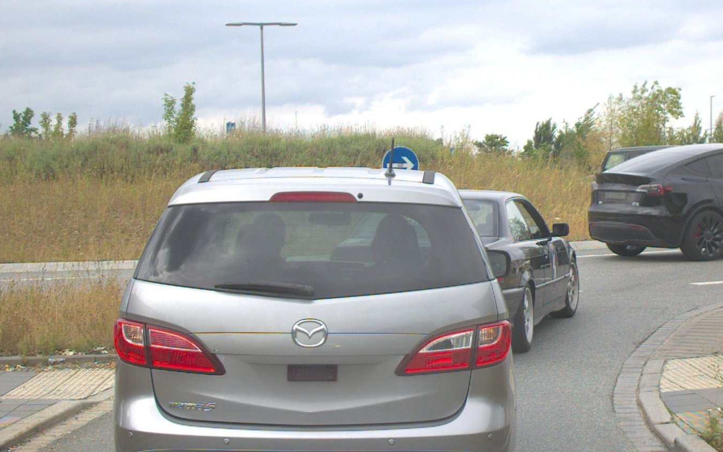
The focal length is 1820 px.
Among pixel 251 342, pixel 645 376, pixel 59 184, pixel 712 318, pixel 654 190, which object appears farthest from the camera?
pixel 59 184

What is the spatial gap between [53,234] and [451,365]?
2022 cm

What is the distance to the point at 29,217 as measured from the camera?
30429mm

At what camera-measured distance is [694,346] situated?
15723 mm

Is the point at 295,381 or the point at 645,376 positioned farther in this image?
the point at 645,376

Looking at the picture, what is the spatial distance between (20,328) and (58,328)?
11.9 inches

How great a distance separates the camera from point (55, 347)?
14.8 meters

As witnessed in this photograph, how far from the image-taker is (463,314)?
730 centimetres

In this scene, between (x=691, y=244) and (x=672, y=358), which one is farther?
(x=691, y=244)

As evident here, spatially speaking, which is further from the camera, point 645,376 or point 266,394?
point 645,376

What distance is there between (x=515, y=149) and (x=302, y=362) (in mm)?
30982

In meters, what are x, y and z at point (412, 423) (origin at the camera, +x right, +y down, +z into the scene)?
(0.21, 0.79, 7.30)

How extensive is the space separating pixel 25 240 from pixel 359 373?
20.7m

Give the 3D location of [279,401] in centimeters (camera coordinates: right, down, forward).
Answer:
(-33, 70, 735)

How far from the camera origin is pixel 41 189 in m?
31.7

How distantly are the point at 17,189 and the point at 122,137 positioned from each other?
8.08 feet

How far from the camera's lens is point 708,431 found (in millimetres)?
10768

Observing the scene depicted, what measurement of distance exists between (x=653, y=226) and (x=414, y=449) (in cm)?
1762

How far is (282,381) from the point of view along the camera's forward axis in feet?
24.4

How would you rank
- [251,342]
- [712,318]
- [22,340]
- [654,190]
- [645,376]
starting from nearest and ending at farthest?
[251,342], [645,376], [22,340], [712,318], [654,190]

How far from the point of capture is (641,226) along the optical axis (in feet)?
80.7

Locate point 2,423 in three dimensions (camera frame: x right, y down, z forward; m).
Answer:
(-2.21, 1.21, 11.18)

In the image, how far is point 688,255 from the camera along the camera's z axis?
24664mm
